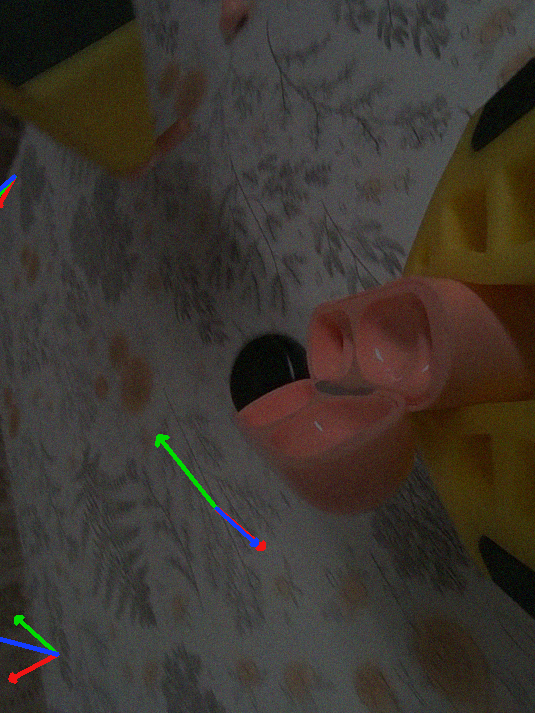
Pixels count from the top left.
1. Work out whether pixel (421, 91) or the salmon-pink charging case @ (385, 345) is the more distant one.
Pixel (421, 91).
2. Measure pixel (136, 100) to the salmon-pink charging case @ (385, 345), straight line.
104 mm.
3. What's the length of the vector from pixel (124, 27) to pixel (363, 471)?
123 mm.
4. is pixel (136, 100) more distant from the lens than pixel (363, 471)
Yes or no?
Yes.
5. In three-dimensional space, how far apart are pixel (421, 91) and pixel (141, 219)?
232 mm.
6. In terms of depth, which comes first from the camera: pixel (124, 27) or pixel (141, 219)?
Pixel (124, 27).
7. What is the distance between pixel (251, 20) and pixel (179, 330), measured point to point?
208 mm.
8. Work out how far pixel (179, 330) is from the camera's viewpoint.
298 mm.
